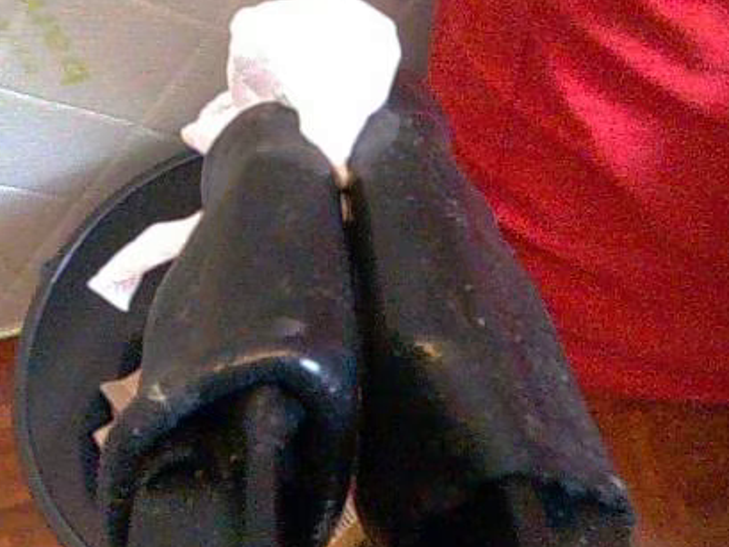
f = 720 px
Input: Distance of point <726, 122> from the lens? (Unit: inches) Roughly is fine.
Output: Somewhere near 13 in.
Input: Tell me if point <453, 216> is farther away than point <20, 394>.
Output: no
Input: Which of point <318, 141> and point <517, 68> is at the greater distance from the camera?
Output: That would be point <517, 68>.
